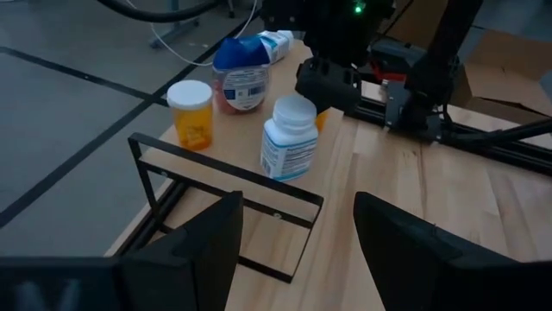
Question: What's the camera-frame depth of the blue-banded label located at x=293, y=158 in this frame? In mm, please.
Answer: 277 mm

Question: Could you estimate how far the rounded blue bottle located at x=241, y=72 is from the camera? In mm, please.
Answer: 330 mm

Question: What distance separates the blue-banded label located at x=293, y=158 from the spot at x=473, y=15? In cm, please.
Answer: 41.0 cm

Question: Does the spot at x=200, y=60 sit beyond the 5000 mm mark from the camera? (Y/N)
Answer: N

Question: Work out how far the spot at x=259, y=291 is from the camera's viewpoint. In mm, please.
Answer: 360 mm

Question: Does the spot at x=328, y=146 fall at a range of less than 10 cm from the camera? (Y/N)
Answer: N

